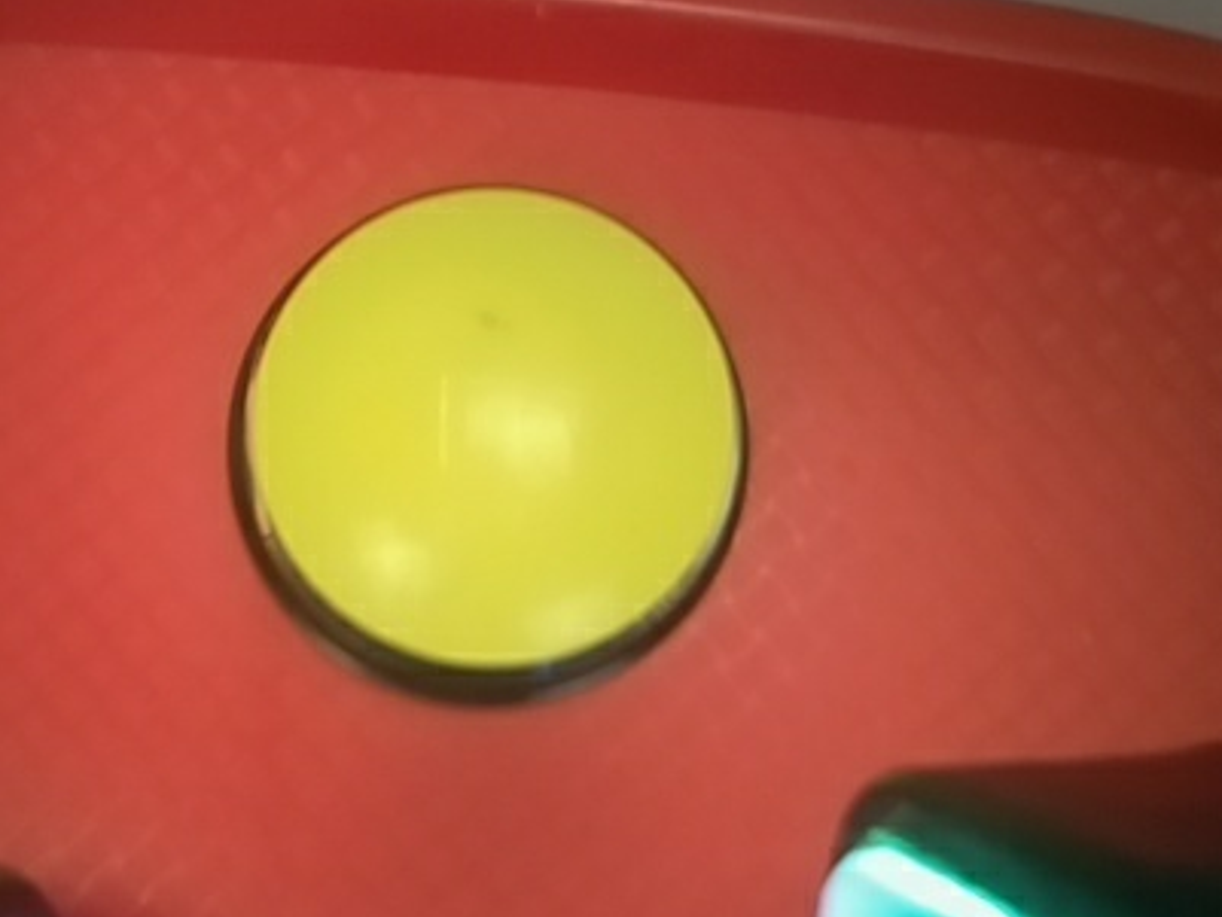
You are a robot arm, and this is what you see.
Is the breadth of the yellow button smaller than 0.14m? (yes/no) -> yes
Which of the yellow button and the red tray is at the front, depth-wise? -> yellow button
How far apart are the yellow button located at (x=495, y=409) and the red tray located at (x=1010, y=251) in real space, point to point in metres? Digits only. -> 0.108
